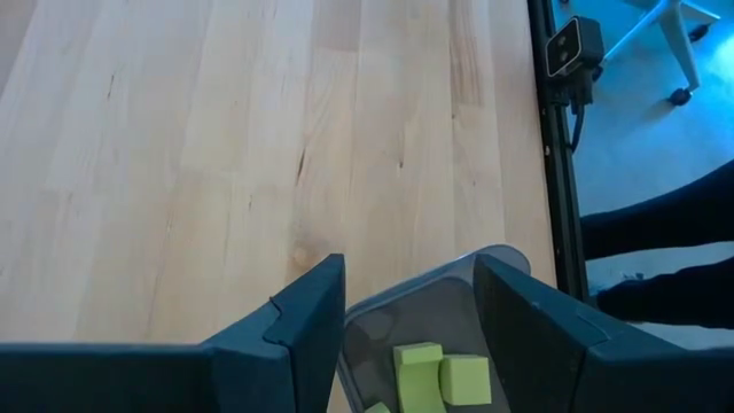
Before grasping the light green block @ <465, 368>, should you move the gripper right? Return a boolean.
True
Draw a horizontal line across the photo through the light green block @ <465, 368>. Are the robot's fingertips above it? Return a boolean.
True
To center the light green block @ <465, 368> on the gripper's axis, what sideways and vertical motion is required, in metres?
0.056 metres right; 0.139 metres down
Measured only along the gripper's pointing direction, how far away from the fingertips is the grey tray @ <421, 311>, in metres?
About 0.157 metres
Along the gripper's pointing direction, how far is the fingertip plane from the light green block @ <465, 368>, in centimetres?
About 11.1 centimetres
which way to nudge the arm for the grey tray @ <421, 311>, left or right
Right
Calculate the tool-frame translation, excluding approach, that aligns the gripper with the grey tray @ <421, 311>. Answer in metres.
0.030 metres right; 0.123 metres down
